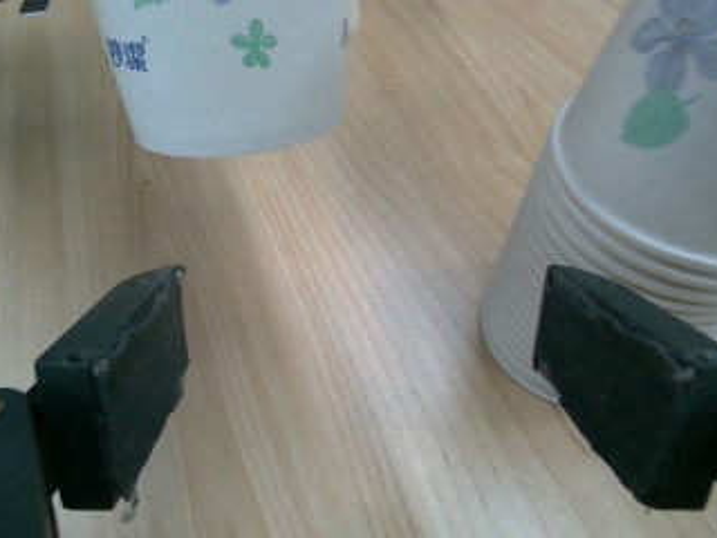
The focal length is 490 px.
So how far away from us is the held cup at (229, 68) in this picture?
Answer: 9.4 centimetres
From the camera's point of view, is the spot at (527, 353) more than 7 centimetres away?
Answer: Yes
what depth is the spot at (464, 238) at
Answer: 23.6 centimetres
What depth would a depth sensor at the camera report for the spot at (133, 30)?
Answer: 9.2 centimetres
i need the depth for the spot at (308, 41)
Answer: 9.7 centimetres
